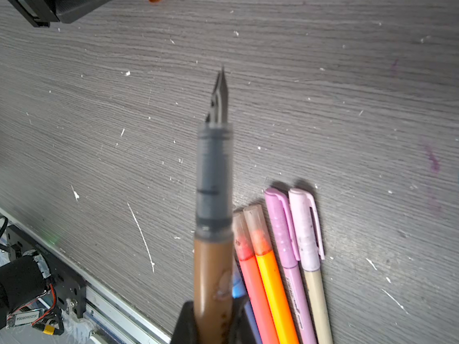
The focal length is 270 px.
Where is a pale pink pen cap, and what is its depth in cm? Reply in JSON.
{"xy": [300, 199], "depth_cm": 19.5}
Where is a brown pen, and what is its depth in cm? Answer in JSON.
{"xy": [214, 238], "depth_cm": 7.4}
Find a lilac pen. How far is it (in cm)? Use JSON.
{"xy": [276, 199], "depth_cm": 20.4}
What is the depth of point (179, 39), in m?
0.233
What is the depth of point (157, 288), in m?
0.310
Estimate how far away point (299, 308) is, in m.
0.211
